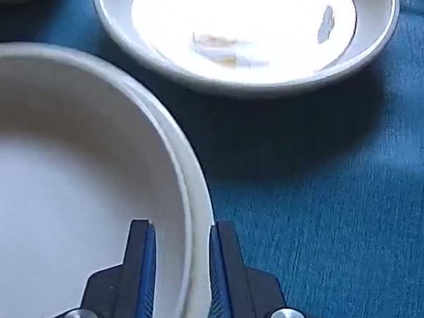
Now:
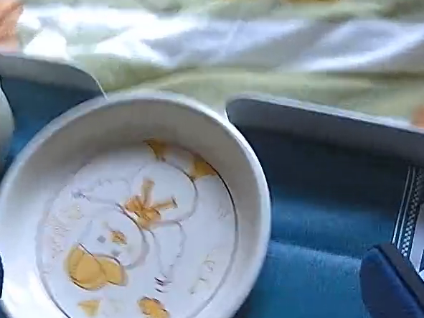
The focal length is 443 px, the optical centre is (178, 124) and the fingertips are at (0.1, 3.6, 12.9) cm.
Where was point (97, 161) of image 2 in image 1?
out of view
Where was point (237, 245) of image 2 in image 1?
[356, 2]
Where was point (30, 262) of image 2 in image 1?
[139, 22]
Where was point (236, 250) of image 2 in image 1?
[357, 6]
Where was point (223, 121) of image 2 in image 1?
out of view
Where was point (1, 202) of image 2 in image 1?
out of view
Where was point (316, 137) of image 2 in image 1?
out of view
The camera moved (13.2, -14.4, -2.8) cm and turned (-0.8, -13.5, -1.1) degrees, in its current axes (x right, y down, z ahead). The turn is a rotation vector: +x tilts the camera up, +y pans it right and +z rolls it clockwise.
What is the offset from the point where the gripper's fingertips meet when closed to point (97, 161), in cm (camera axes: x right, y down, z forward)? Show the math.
Match in image 1: out of view, so can't triangulate
Depth by eye ≈ 30.2 cm
Right of the camera = (x − centre x) × depth ÷ focal length = (97 − 178) × 30.2 ÷ 443 = -5.5 cm
Down from the camera = (y − centre y) × depth ÷ focal length = (161 − 124) × 30.2 ÷ 443 = 2.5 cm
Offset = (right, down, depth) − fingertips = (-5.5, 2.5, 30.2) − (0.1, 3.6, 12.9) = (-5.6, -1.1, 17.3) cm
Between the fingers? no
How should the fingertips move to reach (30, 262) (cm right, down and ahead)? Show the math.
Match in image 1: (139, 22)
Lens distortion: significant, but it mostly cancels in the depth
Without the rotation = (139, 22) rotated by (0.8, 13.5, 1.1) degrees = (246, 15)
Parallax in y = 15 − 262 = -247 px
Pixels from centre = 15 − 124 = -109 px
Depth = (focal length × move down − pixels from centre × move ahead) ÷ parallax = (443 × (-14.4) − (-109) × (-2.8)) ÷ (-247) = (-6379.2 − 305.2) ÷ (-247) = -6684.4 ÷ (-247) = 27.1 cm
Right of the camera ≈ -9.7 cm
Down from the camera ≈ 9.1 cm
Offset = (right, down, depth) − fingertips = (-9.7, 9.1, 27.1) − (0.1, 3.6, 12.9) = (-9.8, 5.5, 14.2) cm
Between the fingers? no
